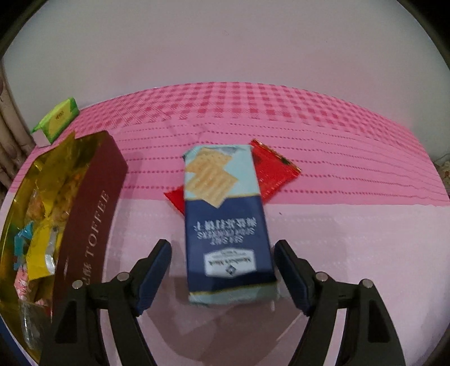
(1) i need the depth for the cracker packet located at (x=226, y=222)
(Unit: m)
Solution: 0.106 meters
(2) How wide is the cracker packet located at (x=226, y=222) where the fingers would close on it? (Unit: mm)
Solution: 51 millimeters
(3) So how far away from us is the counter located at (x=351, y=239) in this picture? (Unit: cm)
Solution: 11.8 centimeters
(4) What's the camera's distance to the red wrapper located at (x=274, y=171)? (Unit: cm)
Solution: 15.1 centimeters
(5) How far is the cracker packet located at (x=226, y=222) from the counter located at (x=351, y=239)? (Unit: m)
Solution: 0.116 meters
